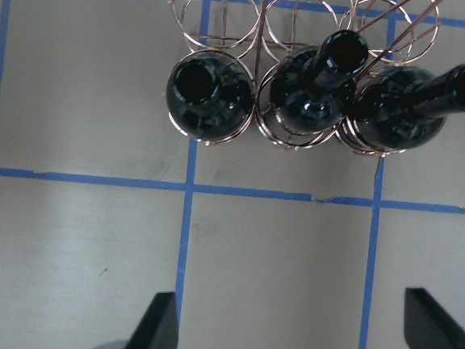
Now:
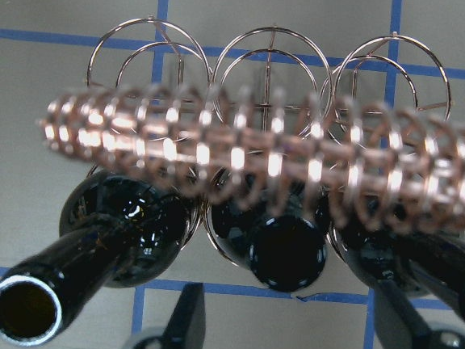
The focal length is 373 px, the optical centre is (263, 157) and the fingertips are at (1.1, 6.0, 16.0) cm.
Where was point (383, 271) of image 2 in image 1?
[393, 127]
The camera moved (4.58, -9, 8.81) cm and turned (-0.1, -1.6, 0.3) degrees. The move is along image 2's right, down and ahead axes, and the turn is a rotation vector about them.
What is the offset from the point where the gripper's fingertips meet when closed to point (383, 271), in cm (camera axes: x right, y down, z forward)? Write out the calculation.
Match in image 1: (393, 127)
Lens distortion: small
Corrected for the turn = (393, 127) rotated by (0.1, 1.6, -0.3) degrees = (405, 125)
Disparity in y = 125 − 271 = -146 px
Pixels from centre = 125 − 157 = -32 px
Depth = (focal length × move down − pixels from centre × move ahead) / disparity = (373 × (-9) − (-32) × 8.81) / (-146) = (-3357 − (-281.92)) / (-146) = -3075.08 / (-146) = 21.1 cm
Right of the camera = (x − centre x) × depth / focal length = (383 − 263) × 21.1 / 373 = 6.8 cm
Down from the camera = (y − centre y) × depth / focal length = (271 − 157) × 21.1 / 373 = 6.4 cm
From the fingertips = (right, down, depth) − fingertips = (6.8, 6.4, 21.1) − (1.1, 6.0, 16.0) = (5.7, 0.4, 5.1) cm
Between the fingers? no
